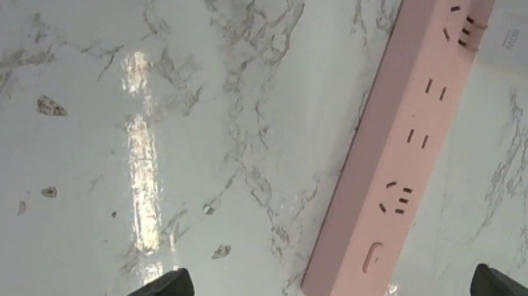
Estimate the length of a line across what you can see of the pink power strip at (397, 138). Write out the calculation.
Actual size ≈ 4.7 cm
Endpoints: (361, 126), (437, 153)
Size in pixels = √((437 - 361)² + (153 - 126)²) = 81 px
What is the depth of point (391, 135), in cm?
27.5
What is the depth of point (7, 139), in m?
0.192
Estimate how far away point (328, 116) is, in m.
0.279
